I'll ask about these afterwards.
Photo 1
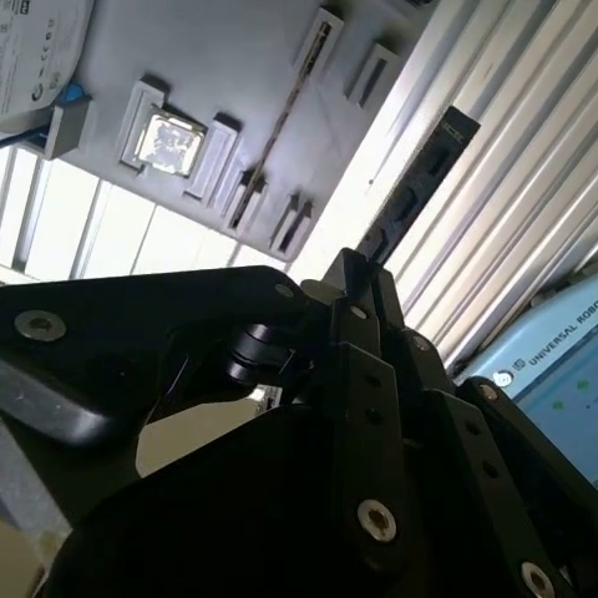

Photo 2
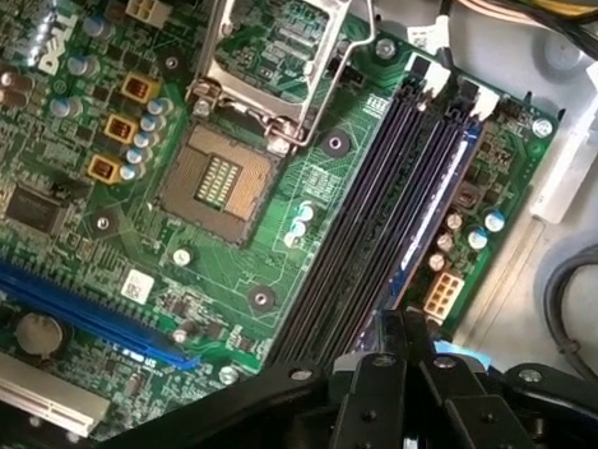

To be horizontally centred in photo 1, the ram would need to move left.
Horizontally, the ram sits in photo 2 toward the right.
